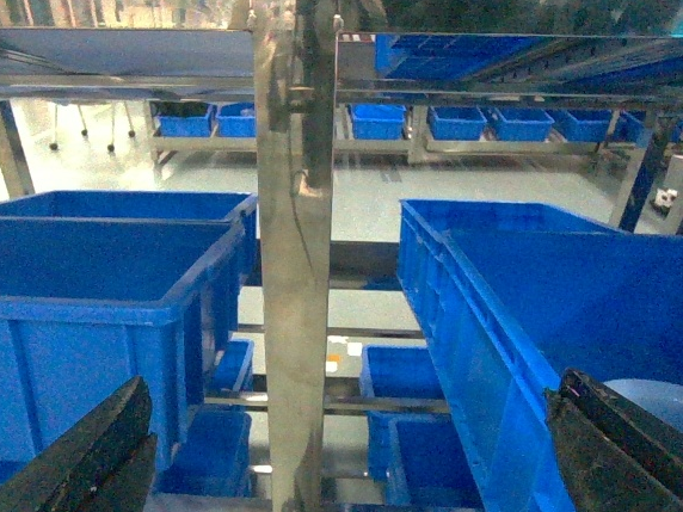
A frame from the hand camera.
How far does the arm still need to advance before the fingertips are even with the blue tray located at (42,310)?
25.2 cm.

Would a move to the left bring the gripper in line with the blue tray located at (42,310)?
Yes.

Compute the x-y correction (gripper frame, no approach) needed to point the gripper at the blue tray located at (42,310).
Left 22.5 cm and down 14.6 cm.

